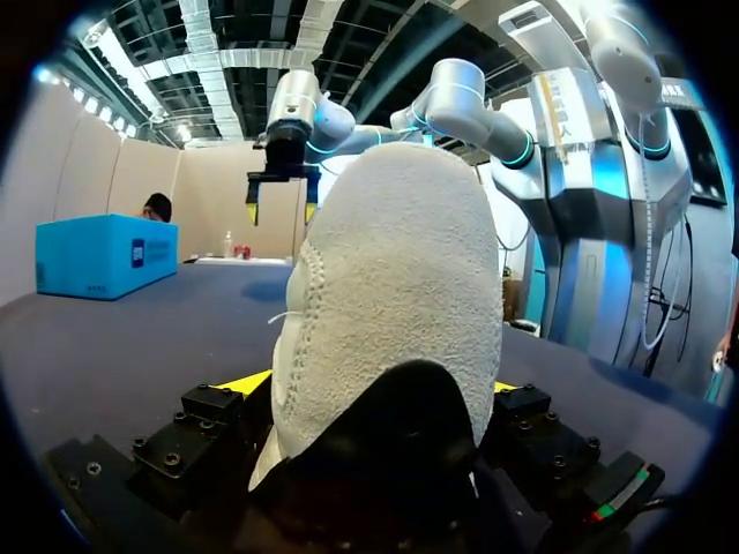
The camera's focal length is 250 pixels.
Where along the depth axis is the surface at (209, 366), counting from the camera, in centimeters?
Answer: 15.7 cm from the camera.
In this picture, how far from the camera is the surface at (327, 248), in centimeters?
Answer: About 5.8 cm.
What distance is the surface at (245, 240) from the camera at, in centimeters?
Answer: About 208.6 cm.
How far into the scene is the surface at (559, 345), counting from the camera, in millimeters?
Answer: It's 260 mm away.
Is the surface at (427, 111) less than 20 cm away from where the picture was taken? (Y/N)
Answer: N.
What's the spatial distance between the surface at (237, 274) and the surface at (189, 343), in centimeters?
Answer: roughly 51.3 cm
